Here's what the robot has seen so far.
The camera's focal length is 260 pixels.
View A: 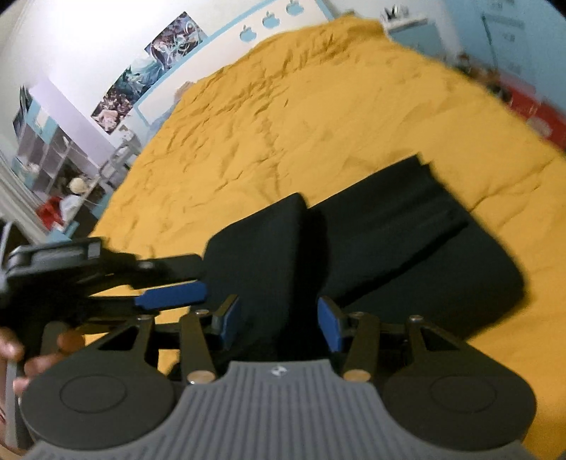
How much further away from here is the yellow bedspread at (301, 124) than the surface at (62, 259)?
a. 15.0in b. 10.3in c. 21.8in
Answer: a
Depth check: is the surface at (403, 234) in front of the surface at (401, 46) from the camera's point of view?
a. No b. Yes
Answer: b
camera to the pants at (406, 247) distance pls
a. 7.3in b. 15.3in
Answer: a
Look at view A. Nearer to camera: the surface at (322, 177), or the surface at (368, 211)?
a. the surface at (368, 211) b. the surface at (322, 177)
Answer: a
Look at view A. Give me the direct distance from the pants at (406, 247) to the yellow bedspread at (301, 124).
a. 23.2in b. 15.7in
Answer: b
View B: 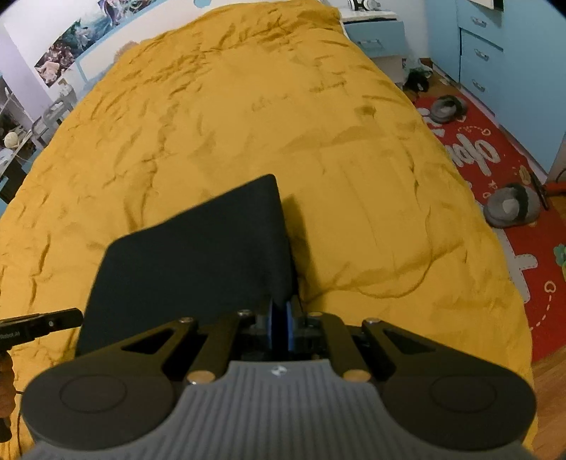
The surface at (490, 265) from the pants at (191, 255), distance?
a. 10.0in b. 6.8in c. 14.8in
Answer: a
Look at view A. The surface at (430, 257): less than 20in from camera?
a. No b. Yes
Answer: b
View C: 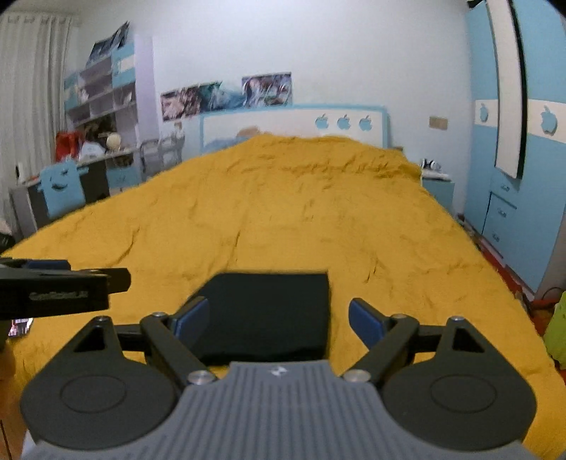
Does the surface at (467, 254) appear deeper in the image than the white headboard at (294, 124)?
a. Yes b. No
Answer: b
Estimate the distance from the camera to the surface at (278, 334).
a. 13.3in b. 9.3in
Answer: a
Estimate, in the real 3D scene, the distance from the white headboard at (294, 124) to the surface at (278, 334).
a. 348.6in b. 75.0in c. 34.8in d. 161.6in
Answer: b
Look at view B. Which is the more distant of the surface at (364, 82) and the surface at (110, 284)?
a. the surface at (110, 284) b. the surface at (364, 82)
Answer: b
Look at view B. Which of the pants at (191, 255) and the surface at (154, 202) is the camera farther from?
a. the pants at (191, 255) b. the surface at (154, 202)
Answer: b
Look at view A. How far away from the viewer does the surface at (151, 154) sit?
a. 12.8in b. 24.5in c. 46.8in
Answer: c
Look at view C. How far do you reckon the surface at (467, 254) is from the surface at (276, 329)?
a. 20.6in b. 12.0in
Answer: a
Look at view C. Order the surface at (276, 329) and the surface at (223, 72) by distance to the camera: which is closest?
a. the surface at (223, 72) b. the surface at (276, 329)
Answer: b
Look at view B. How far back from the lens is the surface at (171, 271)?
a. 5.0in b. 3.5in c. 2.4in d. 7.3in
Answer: d
